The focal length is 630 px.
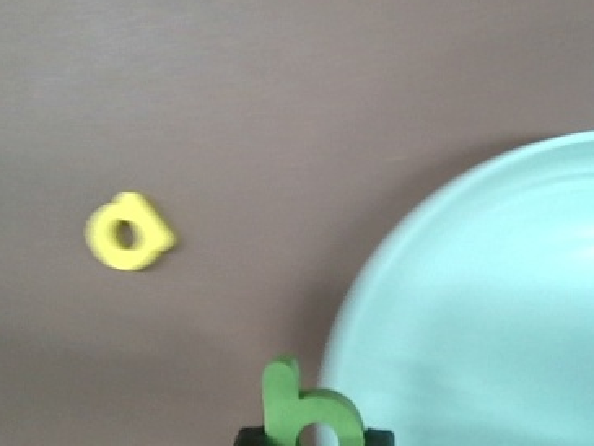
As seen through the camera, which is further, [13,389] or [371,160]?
[13,389]

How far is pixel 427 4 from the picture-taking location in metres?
0.223

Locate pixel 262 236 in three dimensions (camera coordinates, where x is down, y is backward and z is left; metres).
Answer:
(0.005, -0.235, 0.012)

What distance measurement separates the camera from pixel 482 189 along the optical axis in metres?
0.206

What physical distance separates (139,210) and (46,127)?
46mm

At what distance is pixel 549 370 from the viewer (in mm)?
221

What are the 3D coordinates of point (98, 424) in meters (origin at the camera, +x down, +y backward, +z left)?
(0.077, -0.247, 0.075)

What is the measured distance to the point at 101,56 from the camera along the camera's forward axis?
0.236m

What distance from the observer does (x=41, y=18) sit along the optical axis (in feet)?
0.779

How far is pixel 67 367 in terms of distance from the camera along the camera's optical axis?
0.808 feet

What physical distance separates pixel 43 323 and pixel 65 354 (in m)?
0.014

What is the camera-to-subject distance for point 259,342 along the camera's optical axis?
0.781 feet

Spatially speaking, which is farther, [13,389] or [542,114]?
[13,389]

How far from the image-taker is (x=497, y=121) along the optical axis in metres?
0.223

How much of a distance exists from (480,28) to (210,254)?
12.8cm

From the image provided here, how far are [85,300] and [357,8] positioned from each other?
147mm

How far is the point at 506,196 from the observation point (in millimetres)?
211

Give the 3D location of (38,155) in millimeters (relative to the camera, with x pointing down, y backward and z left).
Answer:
(-25, -241, 94)

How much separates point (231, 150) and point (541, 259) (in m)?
0.118

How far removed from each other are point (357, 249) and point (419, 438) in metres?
0.073

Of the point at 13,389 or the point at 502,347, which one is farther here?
the point at 13,389
